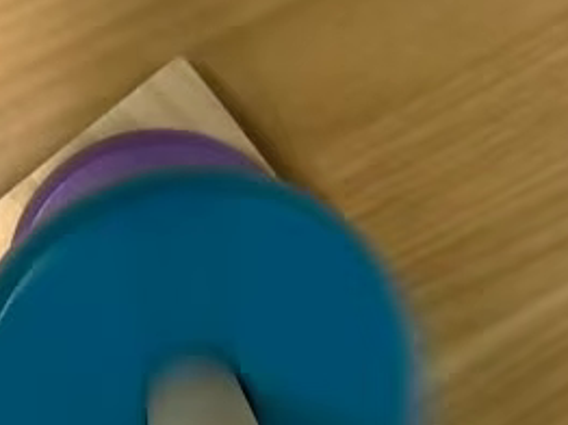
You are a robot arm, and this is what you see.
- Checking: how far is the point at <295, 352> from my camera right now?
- Approx. 0.132 m.
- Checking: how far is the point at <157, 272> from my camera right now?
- Approx. 0.125 m.
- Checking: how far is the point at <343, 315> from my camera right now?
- Approx. 0.133 m.
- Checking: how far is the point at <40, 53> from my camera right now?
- Approx. 0.235 m.
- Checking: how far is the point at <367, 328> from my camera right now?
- Approx. 0.134 m.
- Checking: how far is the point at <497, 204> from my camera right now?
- Approx. 0.269 m.
